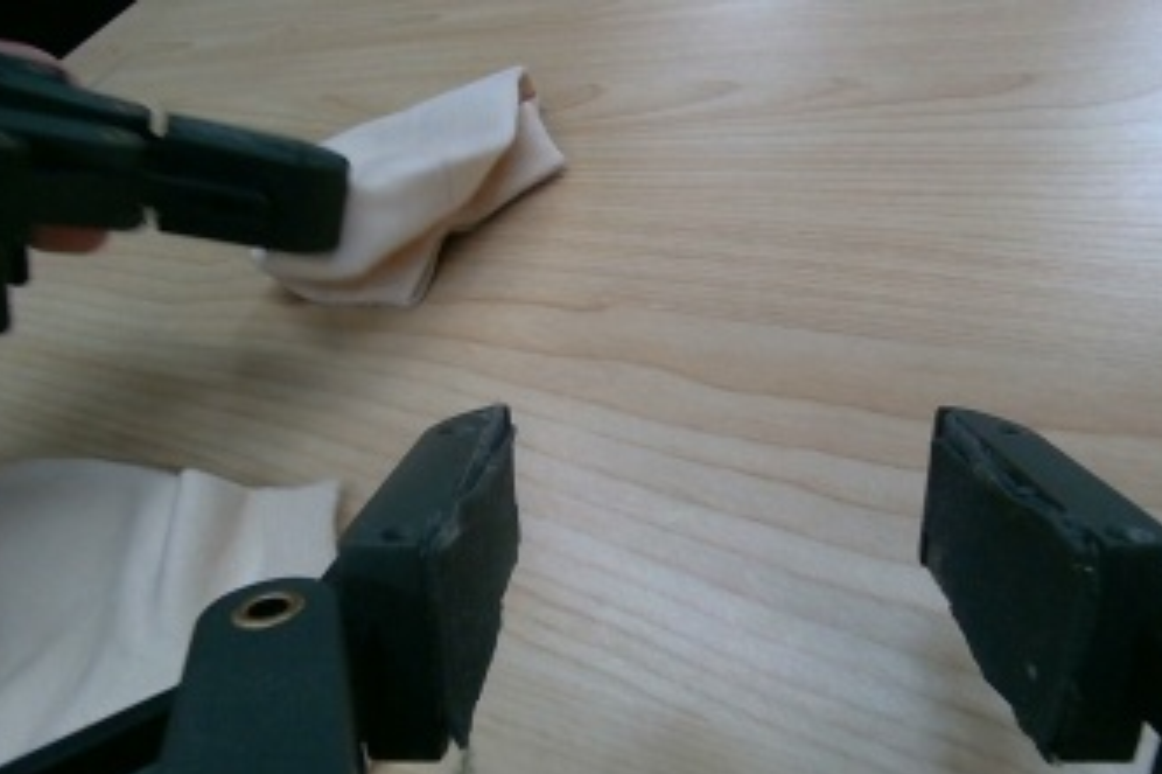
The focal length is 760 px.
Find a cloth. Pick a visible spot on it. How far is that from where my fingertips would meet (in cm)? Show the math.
Where the fingertips would meet: at (720, 464), depth ≈ 11.2 cm
Cloth: at (453, 155), depth ≈ 21.1 cm
Forward = object depth − fingertip depth = 21.1 − 11.2 = 9.9 cm
Right of the fingertips ≈ -6.6 cm
Down from the fingertips ≈ -8.0 cm
Total distance = √(forward² + right² + down²) = √(9.9² + (-6.6)² + (-8.0)²) = 14.3 cm
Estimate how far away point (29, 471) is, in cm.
21.1
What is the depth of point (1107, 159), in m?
0.17
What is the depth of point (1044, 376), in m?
0.15
